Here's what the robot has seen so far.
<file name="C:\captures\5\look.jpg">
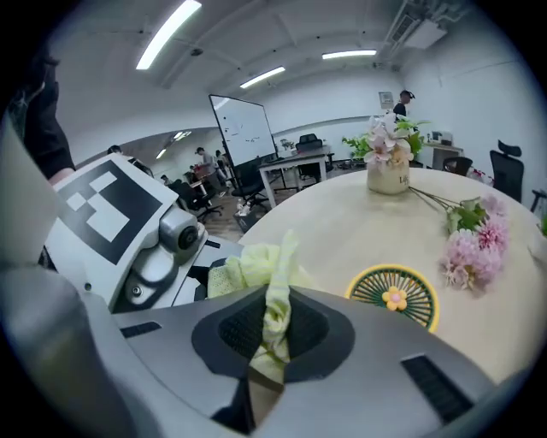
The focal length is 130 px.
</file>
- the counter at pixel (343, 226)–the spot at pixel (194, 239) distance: 0.24 m
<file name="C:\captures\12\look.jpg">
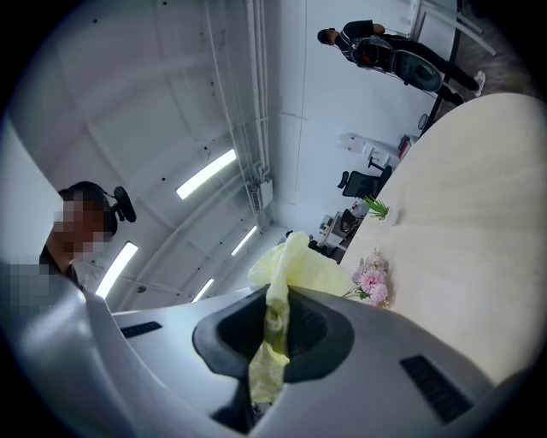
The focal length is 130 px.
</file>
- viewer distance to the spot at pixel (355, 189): 2.05 m
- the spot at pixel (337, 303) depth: 0.07 m
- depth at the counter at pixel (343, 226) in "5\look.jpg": 0.23 m
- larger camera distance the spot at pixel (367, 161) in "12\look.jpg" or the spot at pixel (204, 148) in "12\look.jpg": The spot at pixel (204, 148) in "12\look.jpg"
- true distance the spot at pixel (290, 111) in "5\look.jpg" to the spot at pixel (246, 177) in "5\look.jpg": 3.67 m
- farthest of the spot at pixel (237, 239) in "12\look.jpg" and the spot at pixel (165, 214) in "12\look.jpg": The spot at pixel (237, 239) in "12\look.jpg"
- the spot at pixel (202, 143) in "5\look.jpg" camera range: 3.95 m
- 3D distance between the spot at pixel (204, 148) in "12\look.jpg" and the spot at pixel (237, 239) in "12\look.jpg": 3.12 m
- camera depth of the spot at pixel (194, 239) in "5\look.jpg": 0.09 m
